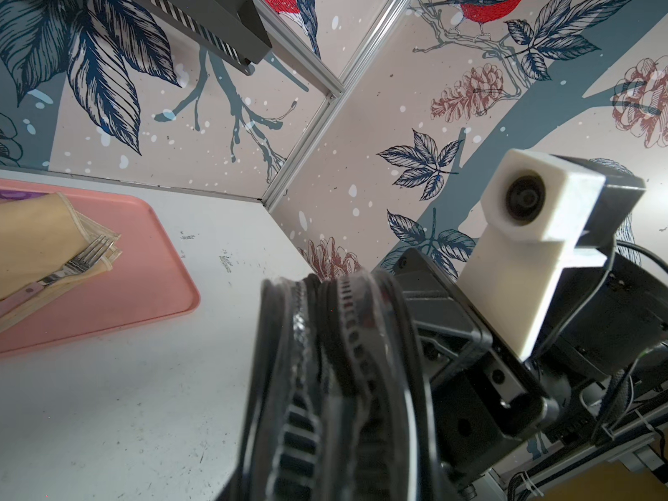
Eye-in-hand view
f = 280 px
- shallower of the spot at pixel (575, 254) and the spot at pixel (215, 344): the spot at pixel (575, 254)
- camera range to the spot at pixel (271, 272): 705 millimetres
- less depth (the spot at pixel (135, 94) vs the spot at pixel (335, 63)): the spot at pixel (135, 94)
